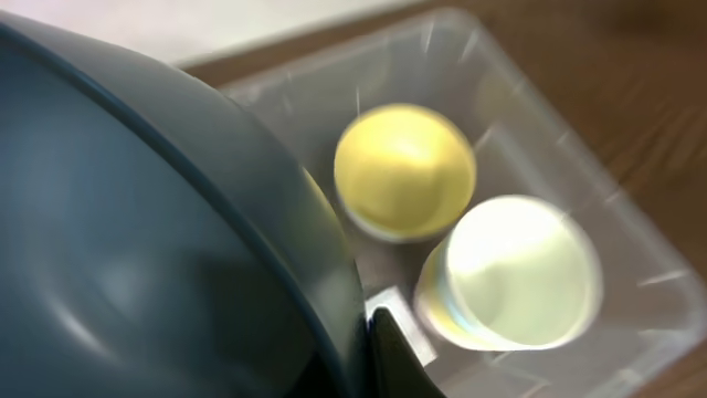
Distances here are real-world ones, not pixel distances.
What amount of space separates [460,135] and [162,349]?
10.66 inches

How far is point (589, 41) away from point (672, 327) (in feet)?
1.36

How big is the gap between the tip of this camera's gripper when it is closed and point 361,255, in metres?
0.25

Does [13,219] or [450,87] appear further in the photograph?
[450,87]

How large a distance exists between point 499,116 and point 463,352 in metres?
0.20

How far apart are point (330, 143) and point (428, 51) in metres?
0.12

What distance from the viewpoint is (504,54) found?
1.502 feet

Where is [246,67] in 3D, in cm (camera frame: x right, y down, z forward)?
(-12.8, -15.6, 42.3)

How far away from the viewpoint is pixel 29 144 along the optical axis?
0.11 metres

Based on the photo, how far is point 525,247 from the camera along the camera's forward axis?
199mm

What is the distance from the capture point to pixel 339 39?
449 millimetres

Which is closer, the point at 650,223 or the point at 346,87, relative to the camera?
the point at 346,87

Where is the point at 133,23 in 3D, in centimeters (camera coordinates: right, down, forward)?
(-21.9, -17.4, 35.0)

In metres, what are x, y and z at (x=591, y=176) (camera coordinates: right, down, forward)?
(0.158, -0.016, 0.238)

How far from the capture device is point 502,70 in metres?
0.27

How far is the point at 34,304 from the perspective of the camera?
0.13 metres

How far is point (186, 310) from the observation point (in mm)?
139

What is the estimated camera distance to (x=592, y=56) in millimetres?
466

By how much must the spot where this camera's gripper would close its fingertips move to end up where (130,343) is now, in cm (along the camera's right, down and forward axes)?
(-8.7, 2.2, 4.4)

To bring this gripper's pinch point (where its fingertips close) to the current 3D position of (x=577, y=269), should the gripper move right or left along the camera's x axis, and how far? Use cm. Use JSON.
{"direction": "right", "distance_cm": 11.6}

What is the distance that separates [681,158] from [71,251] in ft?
1.84

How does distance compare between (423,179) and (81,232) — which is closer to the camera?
(81,232)

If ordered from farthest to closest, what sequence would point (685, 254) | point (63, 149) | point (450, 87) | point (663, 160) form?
1. point (663, 160)
2. point (685, 254)
3. point (450, 87)
4. point (63, 149)

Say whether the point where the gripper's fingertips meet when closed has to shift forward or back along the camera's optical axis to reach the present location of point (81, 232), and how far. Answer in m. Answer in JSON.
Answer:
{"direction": "forward", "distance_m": 0.032}

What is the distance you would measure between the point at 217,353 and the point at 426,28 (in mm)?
266

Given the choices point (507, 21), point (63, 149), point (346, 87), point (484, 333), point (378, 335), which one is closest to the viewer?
point (378, 335)

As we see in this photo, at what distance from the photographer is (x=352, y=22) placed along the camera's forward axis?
1.515 ft
